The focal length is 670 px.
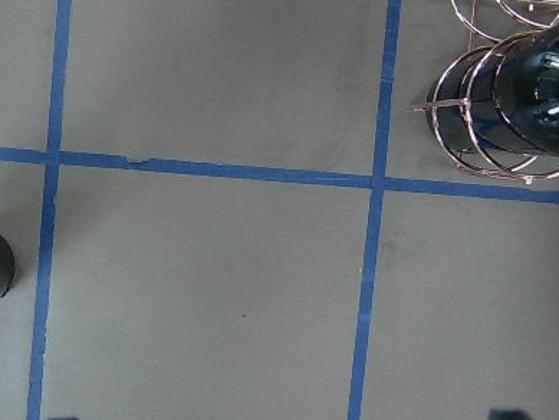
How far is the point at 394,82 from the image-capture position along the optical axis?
50.9cm

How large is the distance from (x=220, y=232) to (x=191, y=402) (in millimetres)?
133

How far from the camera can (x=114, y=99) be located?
48.6cm

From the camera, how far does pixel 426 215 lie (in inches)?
20.56

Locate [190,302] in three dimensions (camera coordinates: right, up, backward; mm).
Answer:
(-68, -71, -508)

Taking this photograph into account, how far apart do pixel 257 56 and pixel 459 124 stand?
152mm

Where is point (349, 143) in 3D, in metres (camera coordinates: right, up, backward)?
(0.053, 0.051, -0.510)

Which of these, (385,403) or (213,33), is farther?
(385,403)

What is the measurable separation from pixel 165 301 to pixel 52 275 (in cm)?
8.7

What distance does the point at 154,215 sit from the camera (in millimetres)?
498

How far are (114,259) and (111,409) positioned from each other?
11.5cm

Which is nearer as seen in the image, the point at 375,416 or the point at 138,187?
the point at 138,187

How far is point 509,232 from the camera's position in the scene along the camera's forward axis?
531mm

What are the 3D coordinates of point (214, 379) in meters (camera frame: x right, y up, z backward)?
(-0.050, -0.130, -0.517)

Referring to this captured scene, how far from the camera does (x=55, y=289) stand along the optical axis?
496mm

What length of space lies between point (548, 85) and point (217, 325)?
0.29 meters

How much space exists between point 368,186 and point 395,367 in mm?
143

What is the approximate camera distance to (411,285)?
1.728ft

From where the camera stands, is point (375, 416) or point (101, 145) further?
point (375, 416)

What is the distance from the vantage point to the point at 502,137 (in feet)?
1.30

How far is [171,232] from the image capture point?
50.1cm
